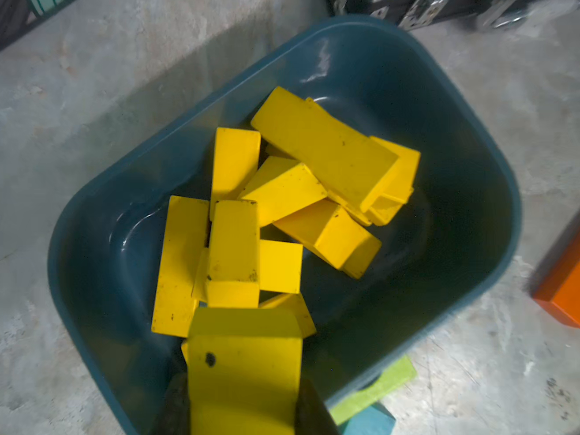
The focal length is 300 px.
How far from the camera would you say the surface at <151, 107> is in mm? Roughly is fine. Just the number.
220
quick q: the surface at <180, 93> under 130 mm from the cam? (Y/N)
N
Which is closest to the camera between the surface at <343, 364> and the surface at <204, 38>?
surface at <343, 364>
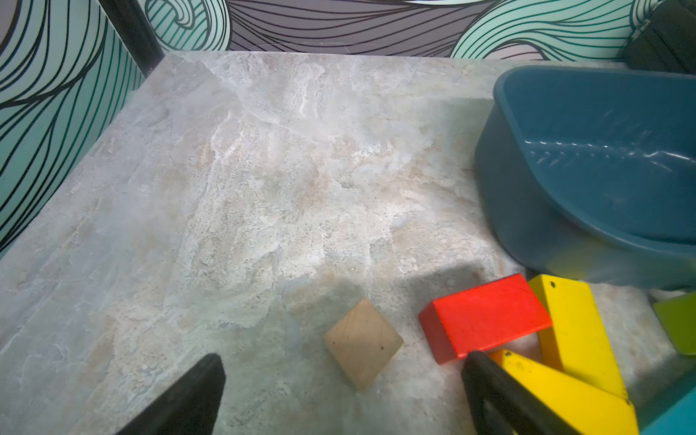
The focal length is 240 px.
How far from the camera would you say the surface at <531, 114> is in mm? Roughly is fine. Just the number.
219
quick q: the surface at <258, 19> under 210 mm from the cam? (Y/N)
N
Which is closest to the camera between the surface at <98, 412> and the surface at <171, 187>?
surface at <98, 412>
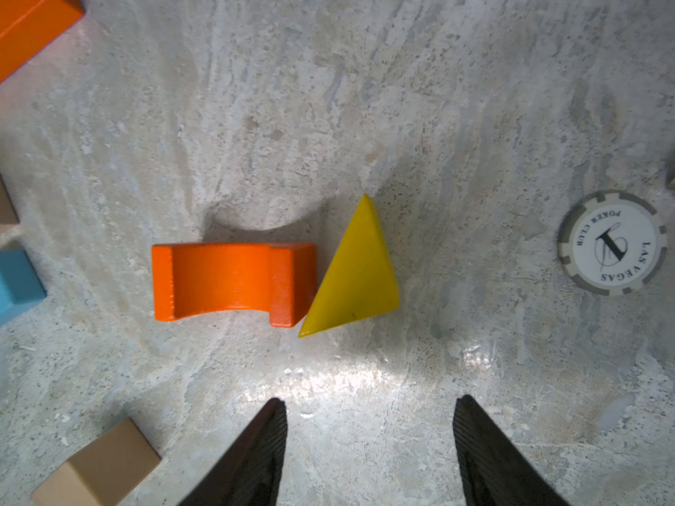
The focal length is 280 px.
How far from the camera would you say the surface at <166, 91> is in mm? Roughly is fine. Just the number.
146
quick q: the surface at <61, 274> under 97 mm from the cam? (Y/N)
N
Which is closest to the camera between the surface at <82, 162> and the surface at <524, 153>?
surface at <524, 153>
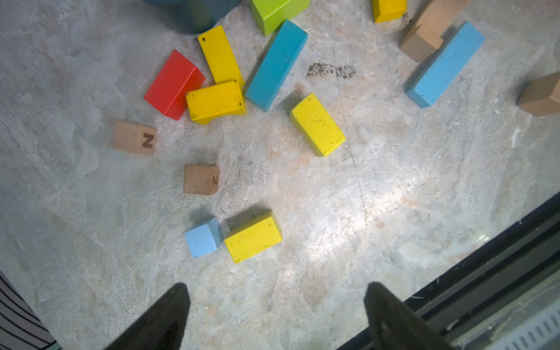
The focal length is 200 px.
How far from the camera would you say the surface at <354, 54> is in mm? Roughly is fine. Just the number.
227
quick q: the surface at <431, 74> under 300 mm from the cam? (Y/N)
Y
